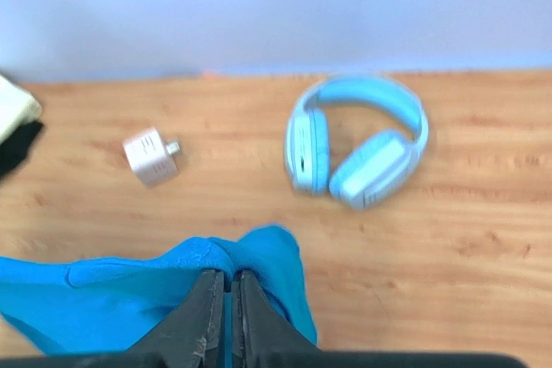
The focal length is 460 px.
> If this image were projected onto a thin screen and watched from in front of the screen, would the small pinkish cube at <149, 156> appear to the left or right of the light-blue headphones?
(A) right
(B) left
(B)
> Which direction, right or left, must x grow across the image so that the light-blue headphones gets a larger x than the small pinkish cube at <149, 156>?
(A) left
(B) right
(B)
